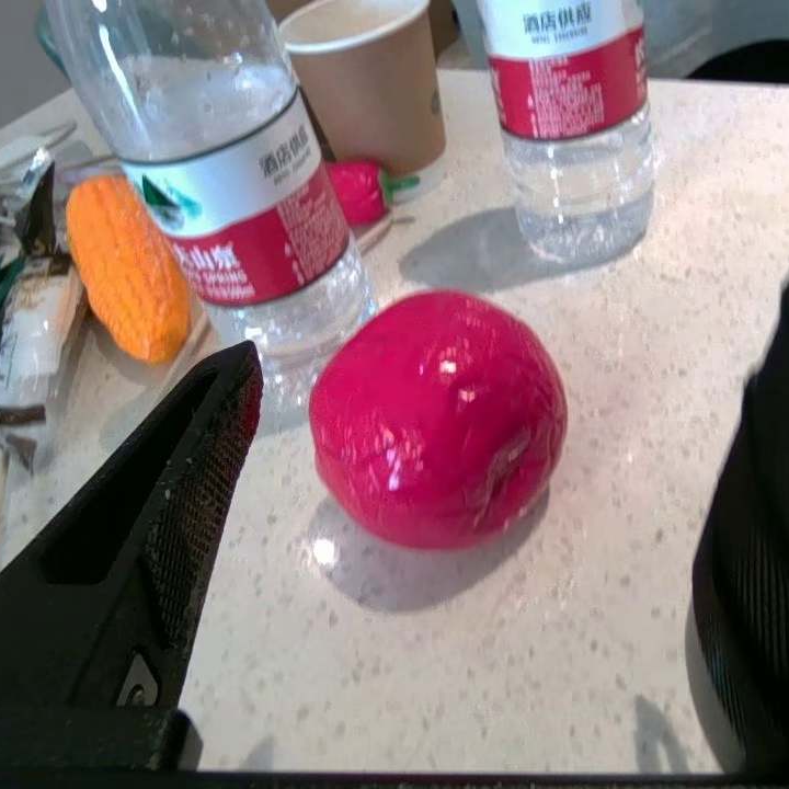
The red apple — how wide is it in reality?
Answer:
about 77 millimetres
How far is the paper cup from where the picture was taken?
Answer:
about 347 millimetres
Figure out whether the red apple or the toy corn is nearer the camera.
Answer:
the red apple
